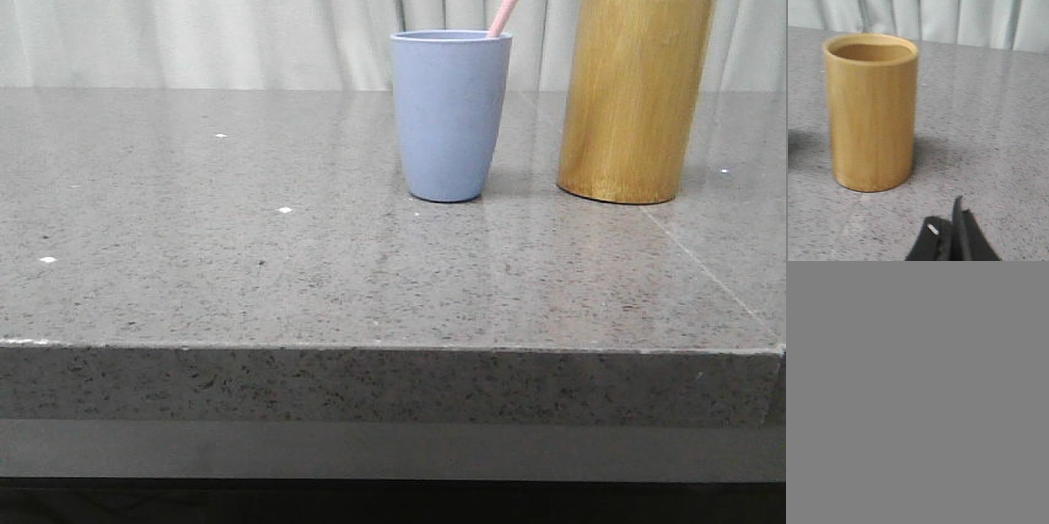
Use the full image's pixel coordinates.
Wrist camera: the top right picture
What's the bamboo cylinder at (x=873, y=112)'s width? Roughly 3.0 inches.
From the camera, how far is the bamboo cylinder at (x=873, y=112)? Roughly 13.3 inches.
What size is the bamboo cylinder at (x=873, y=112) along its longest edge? Roughly 5.9 inches.
